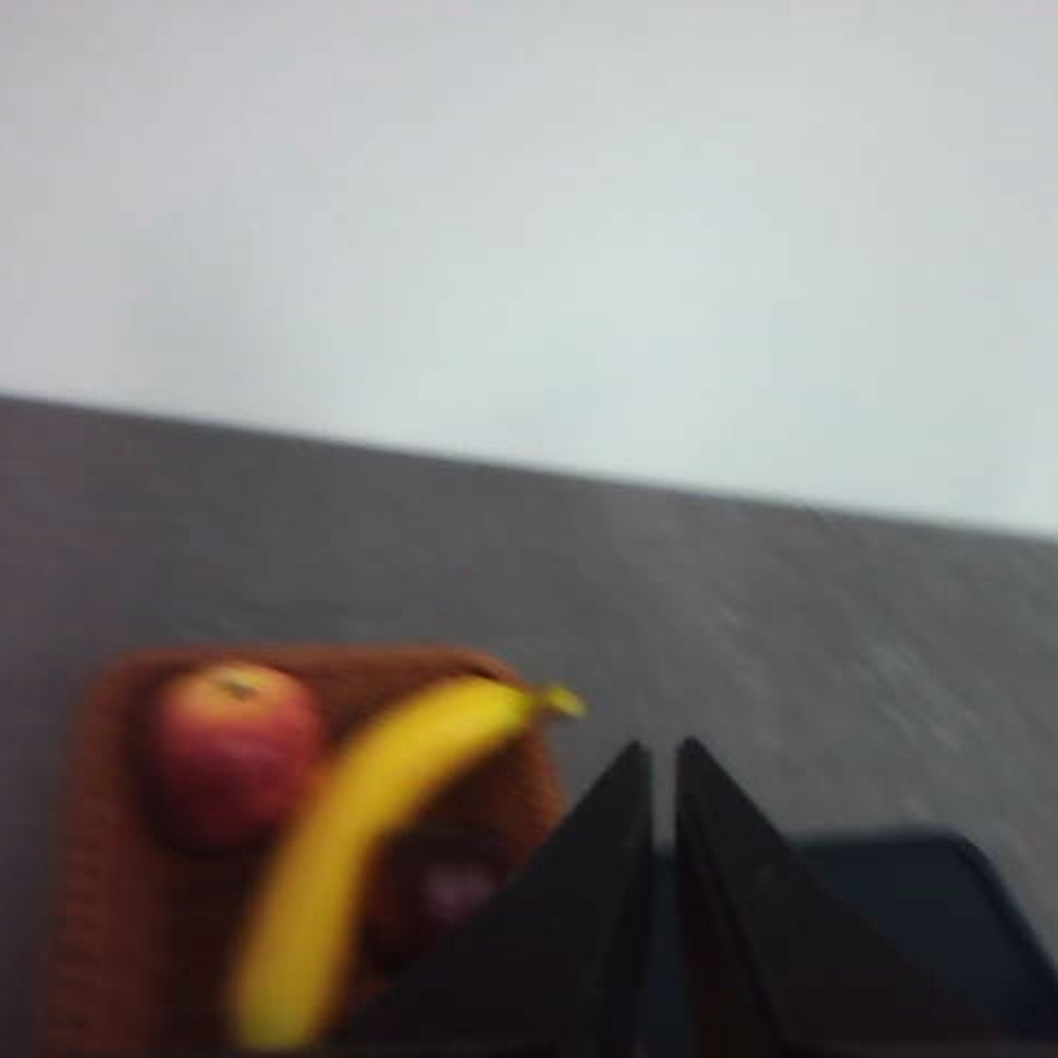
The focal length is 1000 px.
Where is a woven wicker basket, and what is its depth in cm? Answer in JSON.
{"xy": [146, 913], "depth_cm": 40.3}
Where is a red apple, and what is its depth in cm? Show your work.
Location: (239, 728)
Edges: (213, 666), (261, 835)
Apparent size = sqrt((261 - 213)^2 + (835 - 666)^2) = 176 px
Real size ≈ 7.6 cm
Distance from the camera = focal length * real size / apparent size = 1000 * 7.6 / 176 = 43.2 cm
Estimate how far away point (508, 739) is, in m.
0.490
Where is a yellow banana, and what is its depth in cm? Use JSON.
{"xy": [439, 732], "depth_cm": 46.8}
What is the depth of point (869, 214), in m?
0.742
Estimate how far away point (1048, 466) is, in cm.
96.4
